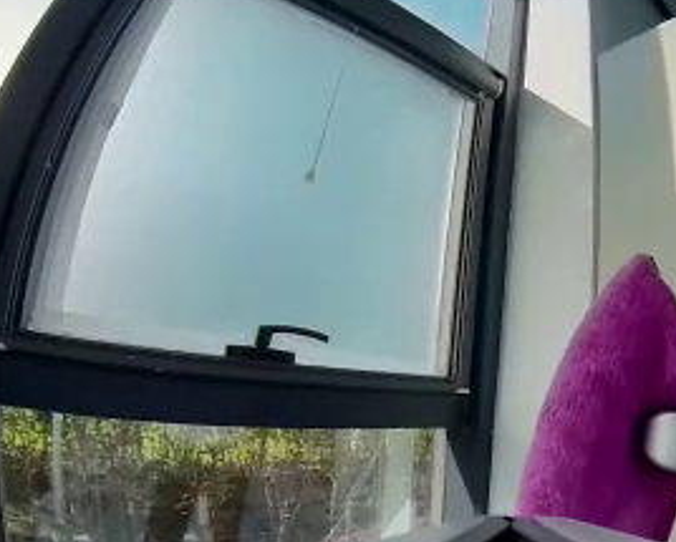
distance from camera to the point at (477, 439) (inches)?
The camera is 29 inches from the point at (477, 439).
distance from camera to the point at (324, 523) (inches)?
The camera is 30 inches from the point at (324, 523).
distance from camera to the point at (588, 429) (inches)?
The camera is 4 inches from the point at (588, 429).
